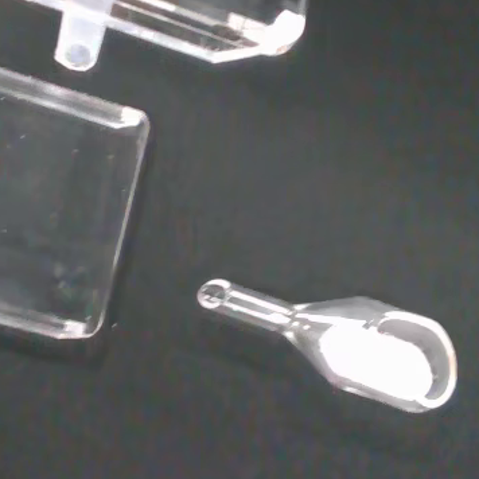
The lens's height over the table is 11.9 inches.
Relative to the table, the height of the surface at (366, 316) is 0.8 inches.
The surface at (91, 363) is 0.0 inches above the table.
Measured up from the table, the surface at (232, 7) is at 7.3 inches.
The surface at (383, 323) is 0.6 inches above the table.
